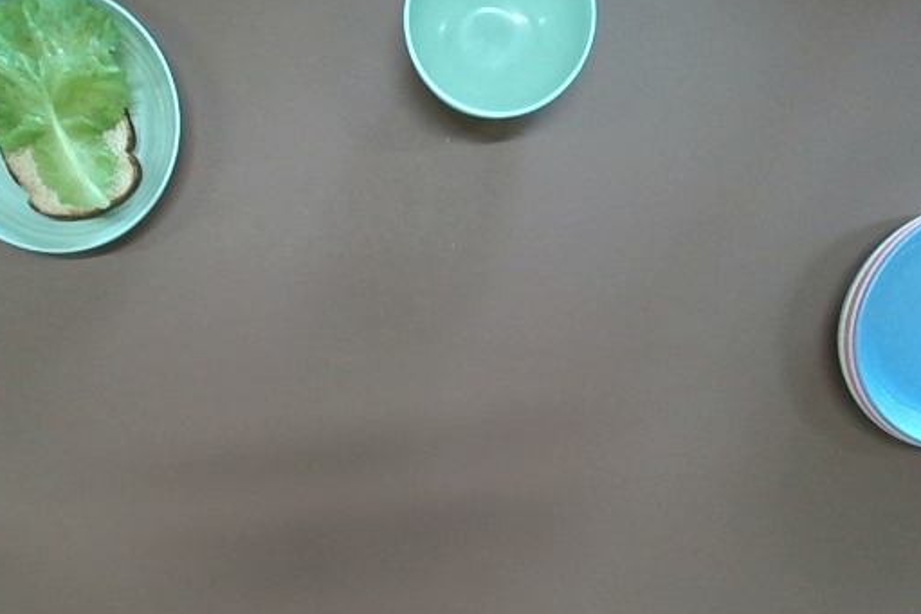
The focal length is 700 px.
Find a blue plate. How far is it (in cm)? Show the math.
Location: (889, 343)
Opposite edges: (891, 251), (891, 425)
Size in the image = 425 − 251 = 174 px
Real size ≈ 13.8 cm
Distance = focal length × real size / size in the image = 700 × 13.8 / 174 = 55.5 cm
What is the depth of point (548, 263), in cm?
56.2
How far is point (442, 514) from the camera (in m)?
0.593
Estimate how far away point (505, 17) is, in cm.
52.5
